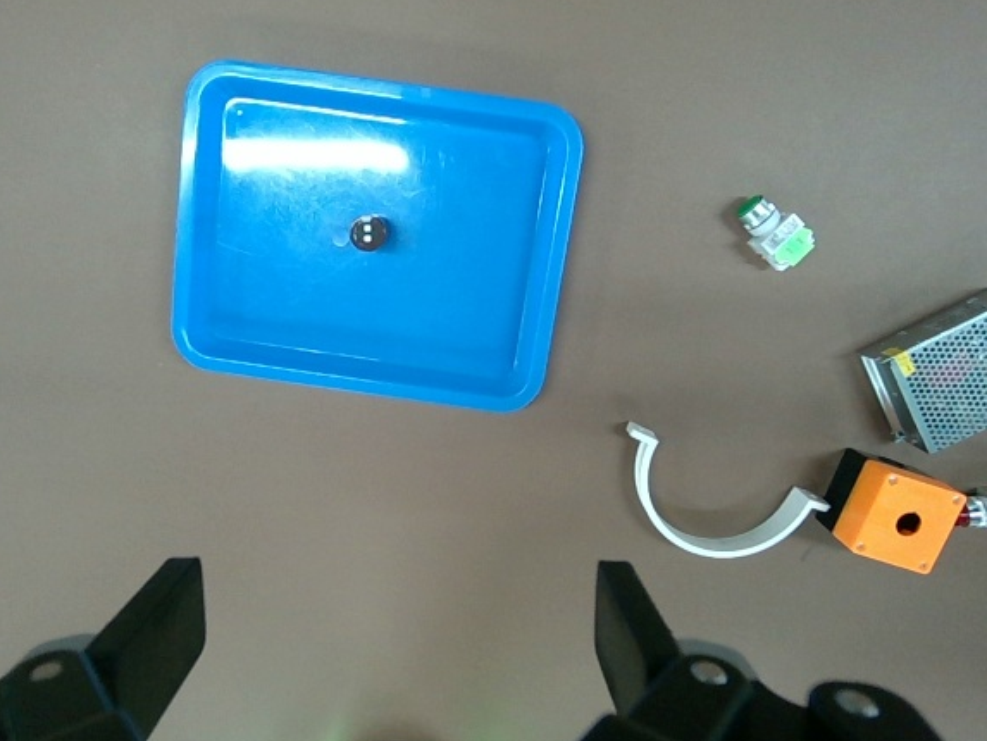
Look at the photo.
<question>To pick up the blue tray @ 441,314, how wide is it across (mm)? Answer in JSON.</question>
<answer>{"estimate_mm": 332}</answer>
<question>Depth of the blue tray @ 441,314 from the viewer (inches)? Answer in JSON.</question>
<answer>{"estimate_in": 23.9}</answer>
